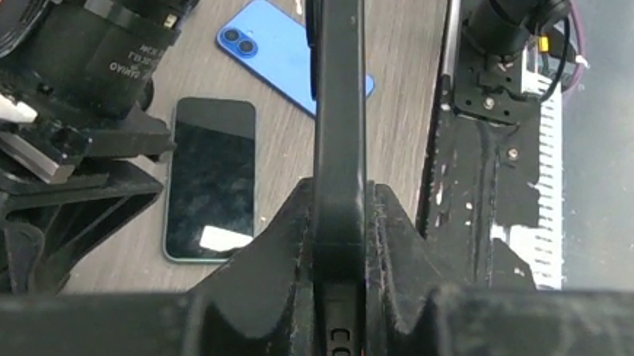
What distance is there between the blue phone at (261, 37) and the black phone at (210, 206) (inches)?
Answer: 6.9
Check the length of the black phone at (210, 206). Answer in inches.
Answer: 5.6
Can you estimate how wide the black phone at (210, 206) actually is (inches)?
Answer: 2.7
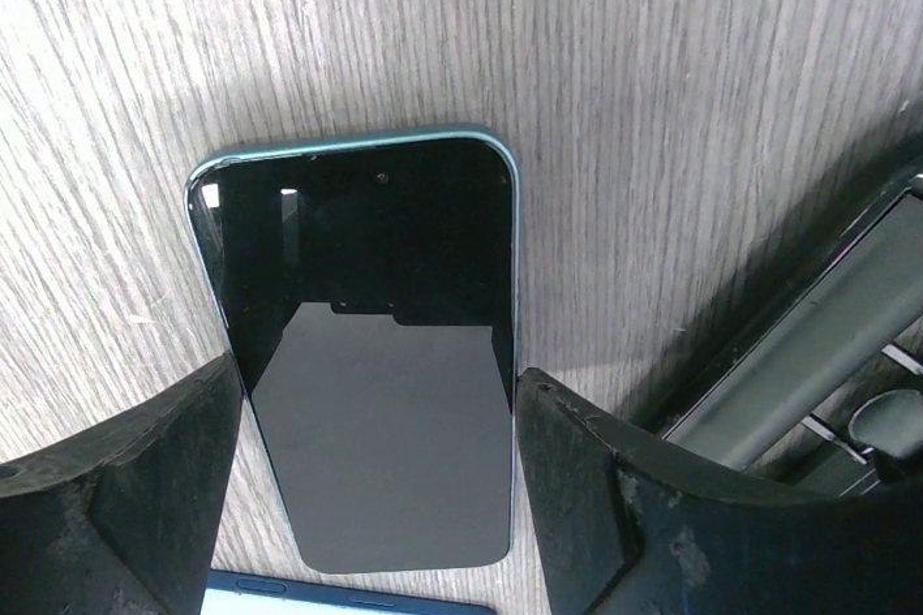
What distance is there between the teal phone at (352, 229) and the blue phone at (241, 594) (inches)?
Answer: 5.9
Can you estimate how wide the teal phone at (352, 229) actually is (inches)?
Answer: 2.7
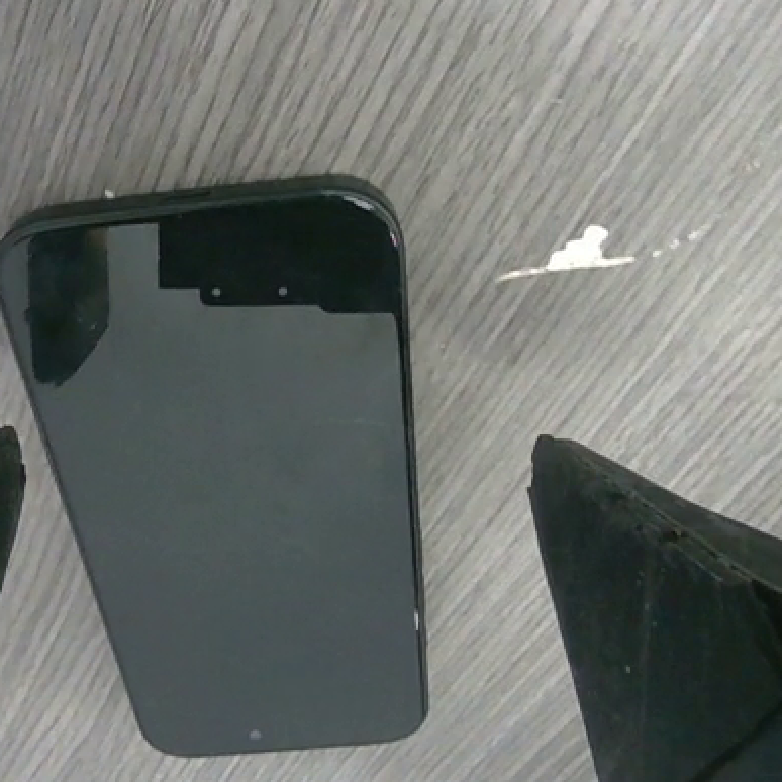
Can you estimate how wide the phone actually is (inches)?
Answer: 2.8
